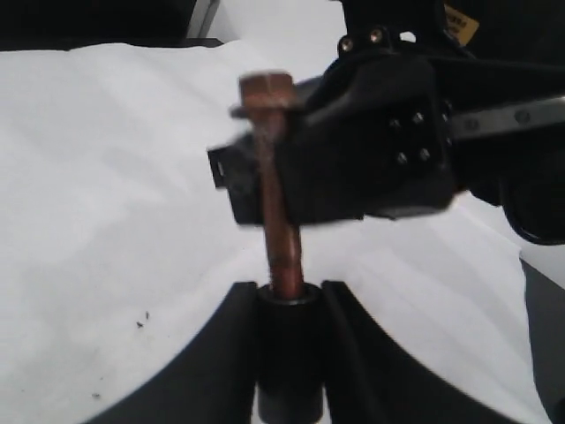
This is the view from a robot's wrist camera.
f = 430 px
Of the black sleeve at pixel (287, 362) and the spot at pixel (199, 355), the lower depth value goes to the spot at pixel (199, 355).
The z-distance from the camera to the copper bolt at pixel (275, 195) is 10.6cm.
Between the spot at pixel (476, 323) and the spot at pixel (172, 77), the one closer to the camera is the spot at pixel (476, 323).
Judging by eye, the spot at pixel (210, 253) is 34.6cm from the camera.
Comparing how far the spot at pixel (101, 330) and the spot at pixel (397, 153) are from the camera, the nearer is the spot at pixel (397, 153).
Measured point to point, the spot at pixel (476, 323) and the black sleeve at pixel (287, 362) are 41.5cm apart.
